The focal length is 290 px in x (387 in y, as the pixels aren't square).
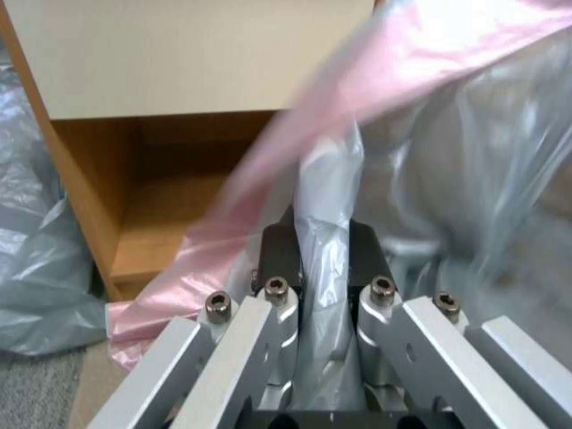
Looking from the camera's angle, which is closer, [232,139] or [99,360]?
[99,360]

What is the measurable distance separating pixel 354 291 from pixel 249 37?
28.0 cm

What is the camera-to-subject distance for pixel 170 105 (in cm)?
33.9

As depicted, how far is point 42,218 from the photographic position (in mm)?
410

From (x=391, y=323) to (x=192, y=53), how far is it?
30.6 centimetres

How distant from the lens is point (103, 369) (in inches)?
17.52

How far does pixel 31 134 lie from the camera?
405 millimetres

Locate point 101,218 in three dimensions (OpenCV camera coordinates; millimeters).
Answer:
(-285, 4, 441)

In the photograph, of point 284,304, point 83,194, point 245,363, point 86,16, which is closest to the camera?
point 245,363

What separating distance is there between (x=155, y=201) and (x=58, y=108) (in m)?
0.256

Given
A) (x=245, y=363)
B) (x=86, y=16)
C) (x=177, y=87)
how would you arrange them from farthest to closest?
(x=177, y=87) > (x=86, y=16) > (x=245, y=363)

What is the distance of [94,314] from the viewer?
0.435m

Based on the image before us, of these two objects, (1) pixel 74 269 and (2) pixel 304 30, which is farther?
(1) pixel 74 269

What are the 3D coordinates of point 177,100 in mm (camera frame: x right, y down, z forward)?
(-128, -101, 339)

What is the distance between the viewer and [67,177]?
0.358m

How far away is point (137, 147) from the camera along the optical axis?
62.8 cm

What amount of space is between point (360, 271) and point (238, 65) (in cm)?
28.0

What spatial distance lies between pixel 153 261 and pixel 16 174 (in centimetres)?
20.2

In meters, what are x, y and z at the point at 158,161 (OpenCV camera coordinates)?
(-0.283, -0.089, 0.634)

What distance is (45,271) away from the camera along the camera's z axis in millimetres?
410

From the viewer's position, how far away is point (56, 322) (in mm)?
415

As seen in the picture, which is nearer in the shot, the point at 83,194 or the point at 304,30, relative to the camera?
the point at 304,30

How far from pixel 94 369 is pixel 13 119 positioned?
300 mm
